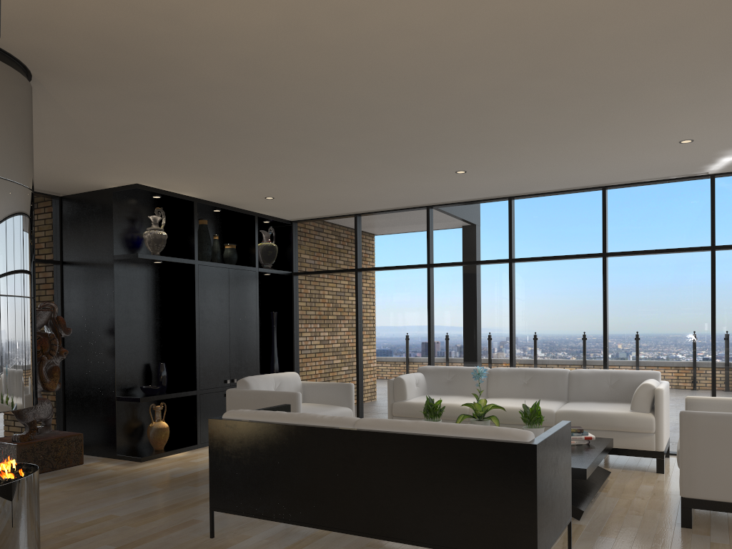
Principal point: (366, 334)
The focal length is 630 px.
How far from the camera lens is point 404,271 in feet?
25.3

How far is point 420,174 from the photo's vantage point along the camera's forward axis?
5922 mm

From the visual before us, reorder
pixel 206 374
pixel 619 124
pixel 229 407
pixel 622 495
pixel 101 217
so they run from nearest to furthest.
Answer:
1. pixel 619 124
2. pixel 622 495
3. pixel 229 407
4. pixel 101 217
5. pixel 206 374

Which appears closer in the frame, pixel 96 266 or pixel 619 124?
pixel 619 124

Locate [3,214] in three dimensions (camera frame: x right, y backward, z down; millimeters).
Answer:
(-1836, -3201, -609)

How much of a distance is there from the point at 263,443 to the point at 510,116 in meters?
2.73

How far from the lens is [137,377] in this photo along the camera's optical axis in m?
6.60

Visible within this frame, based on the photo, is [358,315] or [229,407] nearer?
[229,407]

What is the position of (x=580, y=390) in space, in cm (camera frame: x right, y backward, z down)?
(216, -634, 56)

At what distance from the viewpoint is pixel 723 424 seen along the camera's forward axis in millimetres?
3910

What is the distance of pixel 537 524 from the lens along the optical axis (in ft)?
9.68

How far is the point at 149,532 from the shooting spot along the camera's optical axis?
159 inches

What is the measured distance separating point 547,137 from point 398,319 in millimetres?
3360

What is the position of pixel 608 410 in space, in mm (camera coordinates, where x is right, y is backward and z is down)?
(2203, -5729, 687)

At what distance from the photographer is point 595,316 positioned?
664cm

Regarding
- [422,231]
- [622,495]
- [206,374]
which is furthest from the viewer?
[422,231]

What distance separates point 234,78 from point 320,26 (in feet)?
2.69

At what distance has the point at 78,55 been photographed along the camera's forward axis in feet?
10.8

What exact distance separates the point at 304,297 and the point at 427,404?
3.51 meters

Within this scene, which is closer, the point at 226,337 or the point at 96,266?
the point at 96,266

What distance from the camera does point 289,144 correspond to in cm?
491

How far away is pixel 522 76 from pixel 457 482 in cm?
232

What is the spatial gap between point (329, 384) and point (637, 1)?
4404mm
